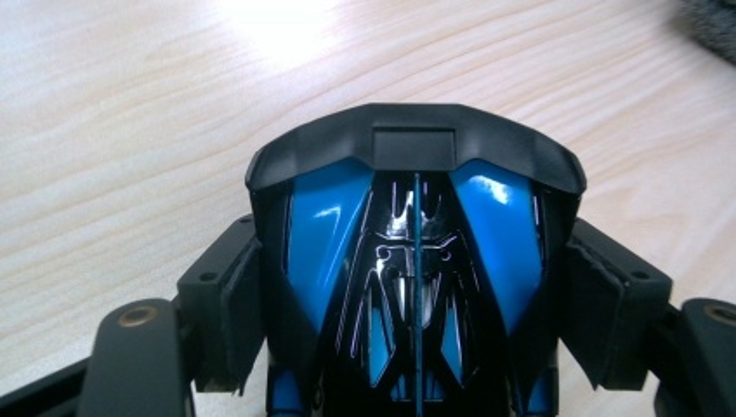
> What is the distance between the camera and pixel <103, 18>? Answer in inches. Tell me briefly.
Roughly 7.1 inches from the viewpoint.
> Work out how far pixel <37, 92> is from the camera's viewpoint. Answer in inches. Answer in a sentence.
It's about 6.3 inches away.
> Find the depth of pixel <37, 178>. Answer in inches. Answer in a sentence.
It's about 5.7 inches away.
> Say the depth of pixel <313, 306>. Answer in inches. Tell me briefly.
Close to 3.0 inches.
